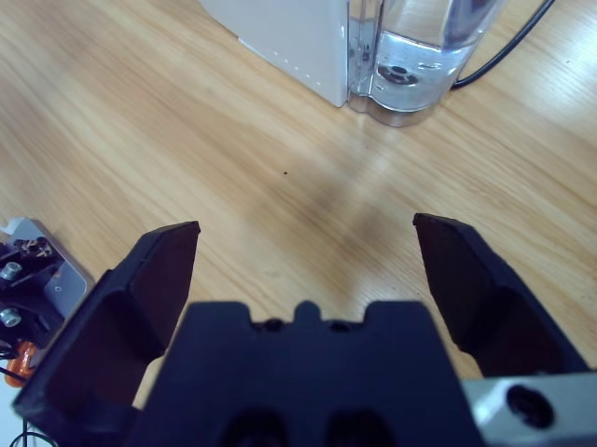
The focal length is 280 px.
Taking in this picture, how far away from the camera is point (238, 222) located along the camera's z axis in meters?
0.253

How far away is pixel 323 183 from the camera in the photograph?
245 millimetres

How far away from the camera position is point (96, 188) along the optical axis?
0.276 metres

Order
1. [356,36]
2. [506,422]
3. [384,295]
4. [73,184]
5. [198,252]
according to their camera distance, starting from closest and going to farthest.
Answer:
[506,422] → [356,36] → [384,295] → [198,252] → [73,184]

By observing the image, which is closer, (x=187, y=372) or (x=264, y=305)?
(x=187, y=372)

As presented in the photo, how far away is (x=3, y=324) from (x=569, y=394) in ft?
1.206

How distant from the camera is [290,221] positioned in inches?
9.69

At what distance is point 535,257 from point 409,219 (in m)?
0.100

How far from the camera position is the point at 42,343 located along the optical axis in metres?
0.255

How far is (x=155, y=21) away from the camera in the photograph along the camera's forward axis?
285 mm

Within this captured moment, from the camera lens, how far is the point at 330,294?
0.772ft

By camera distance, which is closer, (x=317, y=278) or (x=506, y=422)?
(x=506, y=422)

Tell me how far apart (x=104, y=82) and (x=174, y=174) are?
0.136 m

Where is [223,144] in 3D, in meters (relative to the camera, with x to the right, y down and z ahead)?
(-0.078, -0.087, 0.262)

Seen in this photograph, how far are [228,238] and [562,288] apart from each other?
27.6cm

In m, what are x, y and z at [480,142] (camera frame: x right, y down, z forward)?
(0.145, -0.078, 0.230)

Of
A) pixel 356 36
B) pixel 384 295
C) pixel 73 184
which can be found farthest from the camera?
pixel 73 184

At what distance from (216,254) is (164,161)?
0.350 ft

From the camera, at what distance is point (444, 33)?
0.463 ft

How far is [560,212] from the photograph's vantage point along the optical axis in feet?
0.709

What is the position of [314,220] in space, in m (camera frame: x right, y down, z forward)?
(0.008, -0.014, 0.243)

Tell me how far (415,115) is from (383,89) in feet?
0.133
